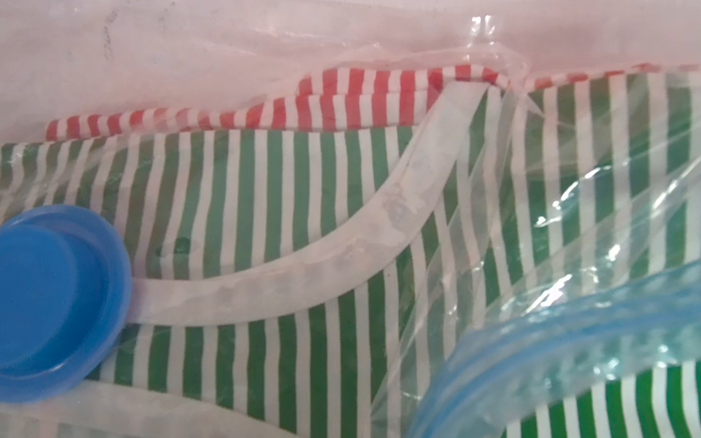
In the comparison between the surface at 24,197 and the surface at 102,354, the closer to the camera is the surface at 102,354.
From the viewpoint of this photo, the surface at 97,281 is 0.130 meters away.
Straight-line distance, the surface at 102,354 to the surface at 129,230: 0.044 meters.
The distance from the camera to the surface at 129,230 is 0.157 meters.
